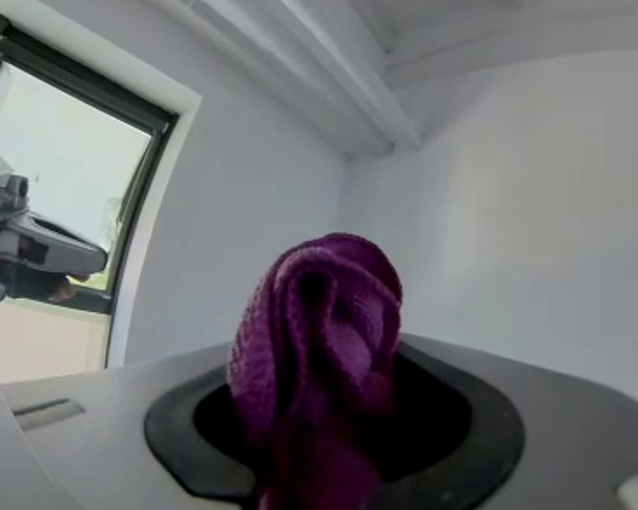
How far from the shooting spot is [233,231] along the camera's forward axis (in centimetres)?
106.9

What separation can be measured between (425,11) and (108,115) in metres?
2.04

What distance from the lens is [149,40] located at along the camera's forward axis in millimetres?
629

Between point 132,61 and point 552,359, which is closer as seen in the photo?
point 132,61

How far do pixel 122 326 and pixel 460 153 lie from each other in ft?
5.42

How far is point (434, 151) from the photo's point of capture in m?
1.23

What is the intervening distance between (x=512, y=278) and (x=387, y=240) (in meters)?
0.63

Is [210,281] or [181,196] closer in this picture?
[181,196]

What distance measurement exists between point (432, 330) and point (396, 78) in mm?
1583

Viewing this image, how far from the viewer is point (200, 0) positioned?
57.3cm

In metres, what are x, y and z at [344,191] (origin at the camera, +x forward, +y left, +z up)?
(1.579, -0.155, 0.391)

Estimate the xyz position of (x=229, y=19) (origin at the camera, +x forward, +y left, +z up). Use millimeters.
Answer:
(654, 325, 784)

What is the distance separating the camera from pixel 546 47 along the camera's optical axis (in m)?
0.82

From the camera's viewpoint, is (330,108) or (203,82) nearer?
(203,82)

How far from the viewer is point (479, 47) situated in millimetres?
1084

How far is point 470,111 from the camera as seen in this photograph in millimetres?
1113

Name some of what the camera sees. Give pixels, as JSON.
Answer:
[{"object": "cloth", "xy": [316, 363]}]

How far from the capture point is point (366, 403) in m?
0.07
